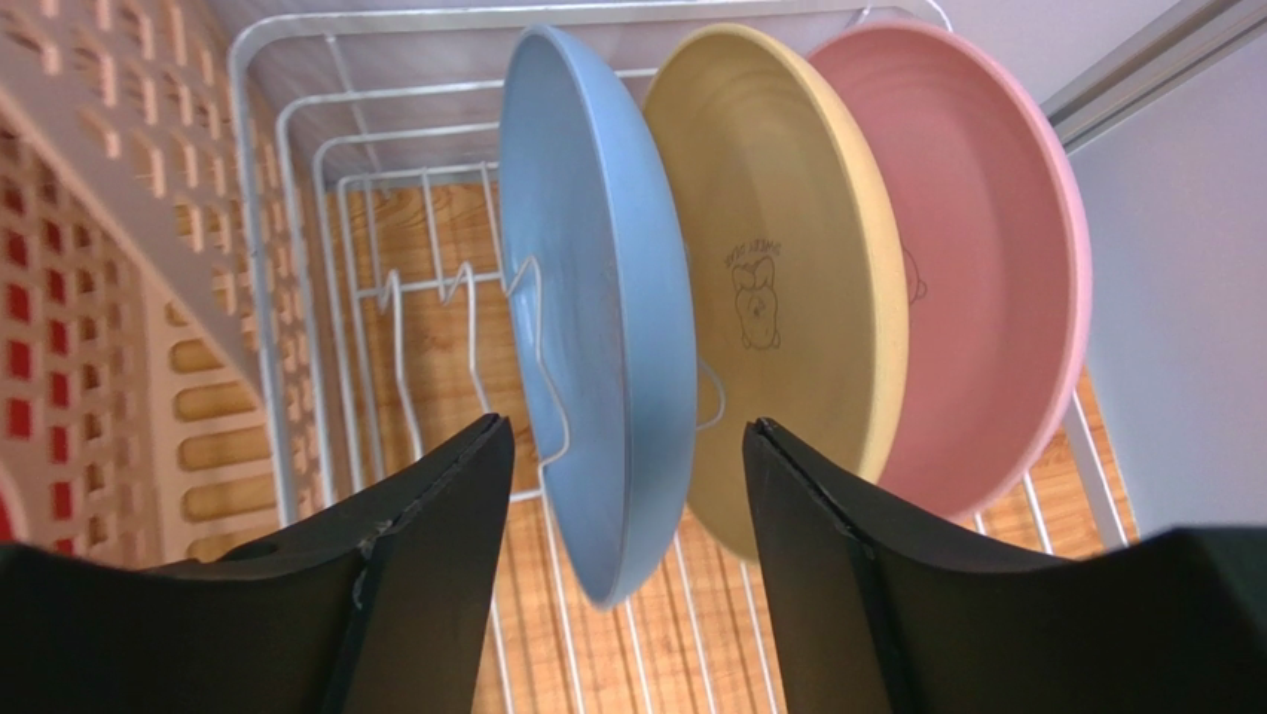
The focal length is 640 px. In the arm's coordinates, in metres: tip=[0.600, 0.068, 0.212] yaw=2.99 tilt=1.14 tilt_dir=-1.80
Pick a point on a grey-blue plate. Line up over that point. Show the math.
Grey-blue plate: at (640, 446)
Where the gripper would land: (581, 460)
Error right in the image ≈ 0.005 m
Error up in the image ≈ -0.003 m
Image right, in the arm's axes = (cos(yaw), sin(yaw)) = (cos(2.99), sin(2.99)) = (-0.989, 0.151)
Image up, in the arm's axes = (-sin(yaw), cos(yaw)) = (-0.151, -0.989)
Move = error right * image right + error up * image up = 0.005 * (-0.989, 0.151) + (-0.003) * (-0.151, -0.989) = (-0.004, 0.004) m
New position = tip + move = (0.600, 0.068) + (-0.004, 0.004) = (0.596, 0.072) m
Distance to move = sqrt((-0.004)^2 + 0.004^2) = 0.006 m
Lined up to begin with (within 0.02 m)? 0.006 < 0.02, so yes
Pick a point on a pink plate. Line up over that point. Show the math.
Pink plate: at (956, 130)
Where the gripper would land: (581, 460)
Error right in the image ≈ 0.118 m
Error up in the image ≈ 0.107 m
Image right, in the arm's axes = (cos(yaw), sin(yaw)) = (cos(2.99), sin(2.99)) = (-0.989, 0.151)
Image up, in the arm's axes = (-sin(yaw), cos(yaw)) = (-0.151, -0.989)
Move = error right * image right + error up * image up = 0.118 * (-0.989, 0.151) + 0.107 * (-0.151, -0.989) = (-0.133, -0.088) m
New position = tip + move = (0.600, 0.068) + (-0.133, -0.088) = (0.467, -0.020) m
Distance to move = sqrt((-0.133)^2 + (-0.088)^2) = 0.159 m
Lined up to begin with (within 0.02 m)? 0.159 >= 0.02, so no
